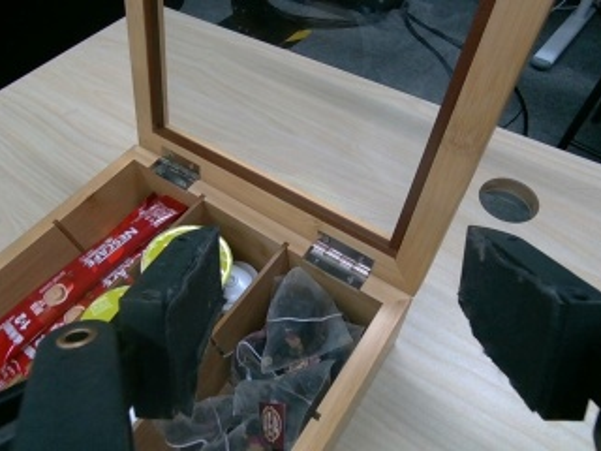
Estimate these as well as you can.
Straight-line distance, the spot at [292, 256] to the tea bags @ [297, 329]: 5 cm.
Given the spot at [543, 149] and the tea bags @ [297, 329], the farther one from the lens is the spot at [543, 149].
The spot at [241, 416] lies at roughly 21 cm from the camera.
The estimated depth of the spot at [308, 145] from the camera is 23 cm.
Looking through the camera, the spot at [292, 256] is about 25 cm away.
